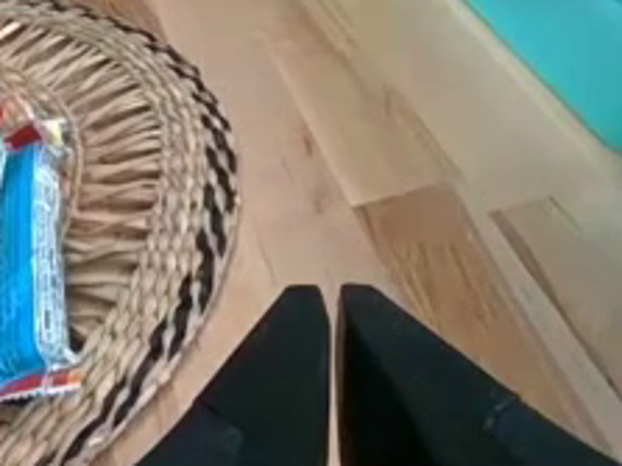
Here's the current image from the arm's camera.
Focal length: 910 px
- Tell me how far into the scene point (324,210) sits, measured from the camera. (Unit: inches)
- Maybe 14.1 inches.
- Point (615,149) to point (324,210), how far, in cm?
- Roughly 11.5 centimetres.
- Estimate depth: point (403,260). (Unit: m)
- Looks like 0.333 metres.
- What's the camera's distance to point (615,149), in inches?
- Approximately 14.4 inches.
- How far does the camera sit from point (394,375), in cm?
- 8.2 centimetres from the camera.
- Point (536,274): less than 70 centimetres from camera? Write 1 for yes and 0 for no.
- 1
